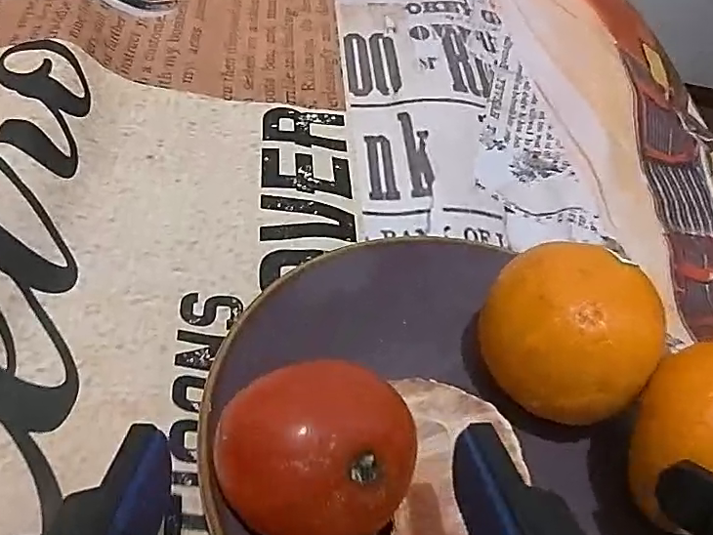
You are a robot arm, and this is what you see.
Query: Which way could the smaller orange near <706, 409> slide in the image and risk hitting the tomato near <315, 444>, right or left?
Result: Left
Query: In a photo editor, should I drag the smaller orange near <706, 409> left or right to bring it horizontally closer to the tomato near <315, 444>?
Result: Left
